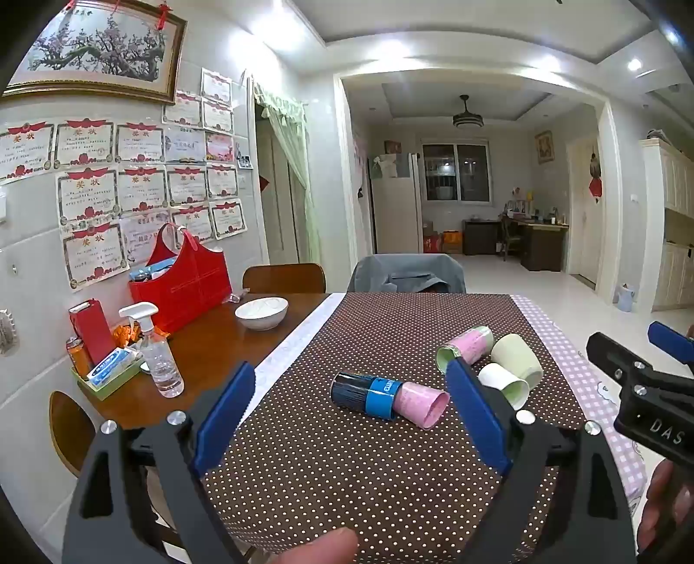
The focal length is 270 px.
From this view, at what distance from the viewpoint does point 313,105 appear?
2186 millimetres

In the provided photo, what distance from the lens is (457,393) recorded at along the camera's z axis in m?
0.097

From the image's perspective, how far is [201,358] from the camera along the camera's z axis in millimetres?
622

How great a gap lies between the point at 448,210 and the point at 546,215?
191.9 centimetres

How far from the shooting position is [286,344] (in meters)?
0.671

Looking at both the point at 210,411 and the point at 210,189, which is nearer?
the point at 210,411

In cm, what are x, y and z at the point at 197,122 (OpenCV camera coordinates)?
(-76.8, -85.0, 99.4)

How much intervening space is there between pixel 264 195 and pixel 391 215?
2.104m

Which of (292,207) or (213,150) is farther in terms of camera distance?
(292,207)

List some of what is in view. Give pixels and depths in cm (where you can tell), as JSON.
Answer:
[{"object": "tabletop", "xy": [208, 342], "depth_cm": 70.6}, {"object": "white bowl", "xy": [261, 313]}, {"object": "red bag", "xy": [184, 286], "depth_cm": 82.7}, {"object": "spray bottle", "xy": [158, 351], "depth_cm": 44.7}, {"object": "pink cup", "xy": [423, 403], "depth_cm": 36.1}, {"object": "blue band", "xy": [381, 400]}]

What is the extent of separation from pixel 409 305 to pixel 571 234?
375.2cm

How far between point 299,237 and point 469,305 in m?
2.053

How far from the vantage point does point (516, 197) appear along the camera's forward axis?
418.4cm

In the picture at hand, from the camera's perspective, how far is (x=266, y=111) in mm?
1558

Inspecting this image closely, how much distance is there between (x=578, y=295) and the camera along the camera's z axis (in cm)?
231.0

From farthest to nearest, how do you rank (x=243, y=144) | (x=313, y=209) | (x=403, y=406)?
(x=313, y=209) > (x=243, y=144) > (x=403, y=406)

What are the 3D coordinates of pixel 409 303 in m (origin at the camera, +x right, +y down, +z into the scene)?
(0.198, 0.042, 0.859)

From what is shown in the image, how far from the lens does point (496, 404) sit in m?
0.076
